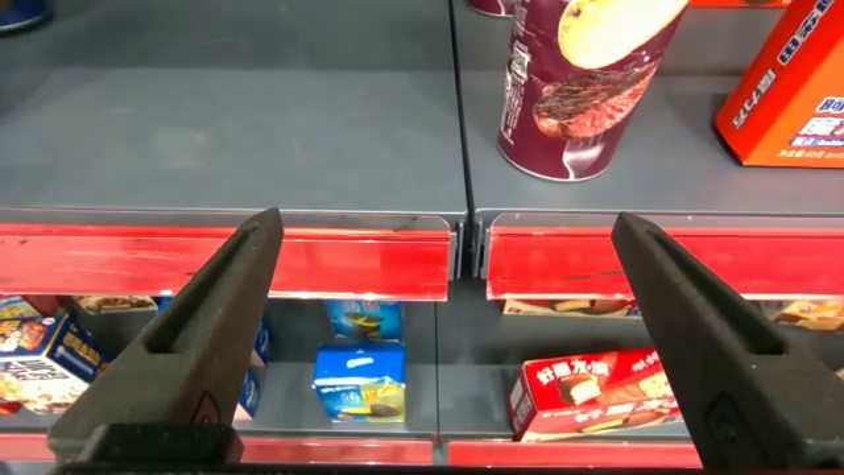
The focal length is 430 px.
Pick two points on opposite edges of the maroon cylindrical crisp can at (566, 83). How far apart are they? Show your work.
Physical span ≈ 6.3 cm
Endpoints: (505, 77), (643, 92)
Apparent span = √((643 − 505)² + (92 − 77)²) = 139 px
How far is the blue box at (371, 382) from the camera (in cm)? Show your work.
Physical span ≈ 9.4 cm
Endpoints: (313, 384), (404, 382)
Apparent span = √((404 − 313)² + (384 − 382)²) = 91 px
Depth = focal length × physical span / apparent span = 430 × 9.4 / 91 = 44.4 cm
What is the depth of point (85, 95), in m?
0.284
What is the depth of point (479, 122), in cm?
26.3
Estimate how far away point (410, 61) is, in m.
0.308
